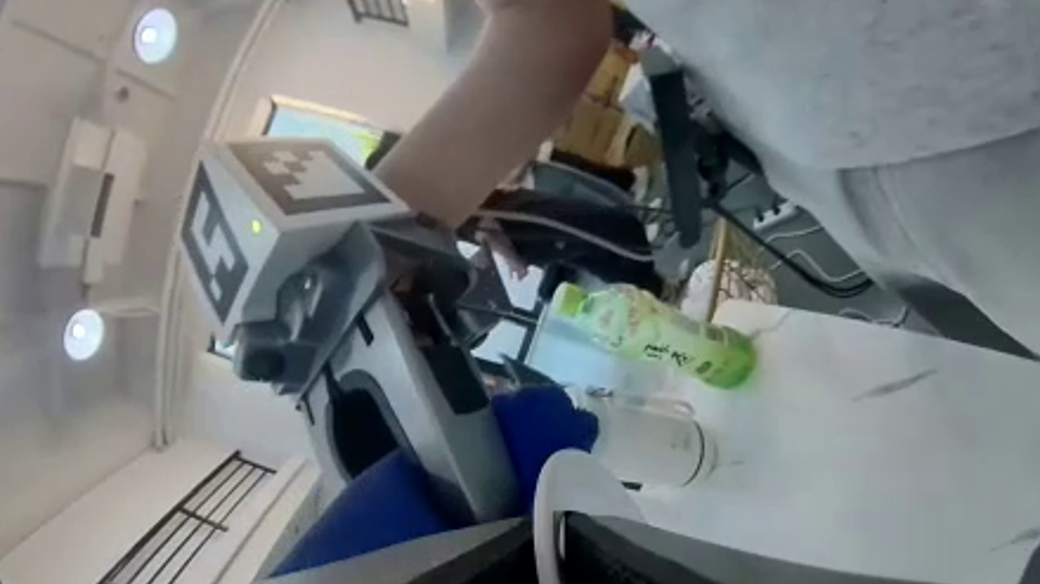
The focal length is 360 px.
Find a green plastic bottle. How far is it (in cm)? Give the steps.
Location: (622, 322)
Edges: (644, 358), (665, 305)
Span in pixels = √((665 - 644)² + (358 - 305)²) = 57 px
Physical span ≈ 5.1 cm
Depth = focal length · physical span / span in pixels = 360 · 5.1 / 57 = 32.2 cm
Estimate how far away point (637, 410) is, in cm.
33.5
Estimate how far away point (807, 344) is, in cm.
28.9
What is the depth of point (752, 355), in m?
0.339
